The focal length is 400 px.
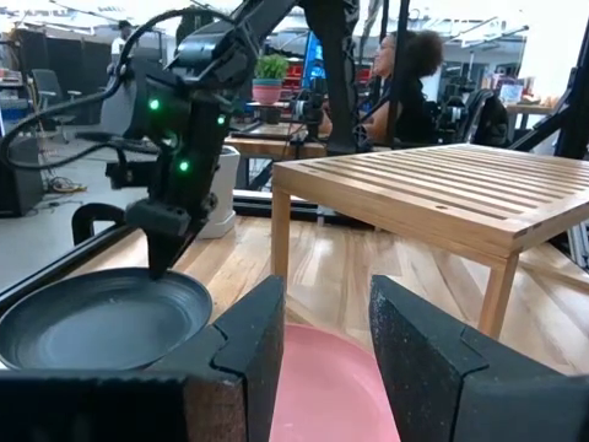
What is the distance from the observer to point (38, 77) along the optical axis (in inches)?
185.13

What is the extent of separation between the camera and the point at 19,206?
10.732 ft

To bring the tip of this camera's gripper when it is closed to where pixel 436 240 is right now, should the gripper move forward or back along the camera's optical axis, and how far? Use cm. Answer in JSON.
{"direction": "forward", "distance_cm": 18.5}

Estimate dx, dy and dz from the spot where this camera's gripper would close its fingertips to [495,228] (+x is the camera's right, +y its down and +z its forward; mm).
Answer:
(121, -15, 149)

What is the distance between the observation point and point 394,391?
3.37 inches

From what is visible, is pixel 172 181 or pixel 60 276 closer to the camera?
pixel 172 181

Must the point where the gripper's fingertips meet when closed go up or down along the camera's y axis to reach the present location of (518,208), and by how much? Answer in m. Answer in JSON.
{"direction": "up", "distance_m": 0.030}

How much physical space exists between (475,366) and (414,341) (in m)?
0.015

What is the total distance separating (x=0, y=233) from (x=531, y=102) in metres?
4.940

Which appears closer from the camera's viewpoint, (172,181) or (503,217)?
(503,217)

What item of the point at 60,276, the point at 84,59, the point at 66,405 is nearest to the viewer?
the point at 66,405

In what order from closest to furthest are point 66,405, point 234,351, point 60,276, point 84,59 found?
1. point 66,405
2. point 234,351
3. point 60,276
4. point 84,59

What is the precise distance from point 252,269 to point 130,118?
282 mm

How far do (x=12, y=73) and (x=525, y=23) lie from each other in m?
5.586

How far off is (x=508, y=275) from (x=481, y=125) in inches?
76.79

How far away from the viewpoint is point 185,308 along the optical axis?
45.0 centimetres

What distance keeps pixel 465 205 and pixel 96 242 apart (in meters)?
0.523

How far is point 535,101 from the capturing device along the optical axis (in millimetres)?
4176

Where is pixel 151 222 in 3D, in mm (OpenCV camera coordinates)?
(-138, 2, 385)

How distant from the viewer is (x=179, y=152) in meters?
0.420

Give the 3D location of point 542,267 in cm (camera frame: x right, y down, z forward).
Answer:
(39.2, 7.2, 61.9)

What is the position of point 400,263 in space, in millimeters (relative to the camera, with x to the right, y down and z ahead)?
(164, 65, 613)

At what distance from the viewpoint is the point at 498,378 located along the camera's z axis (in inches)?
2.20

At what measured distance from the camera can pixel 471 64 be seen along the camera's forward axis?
14.668 ft

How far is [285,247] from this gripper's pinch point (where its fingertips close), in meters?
0.352

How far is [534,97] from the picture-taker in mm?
4311
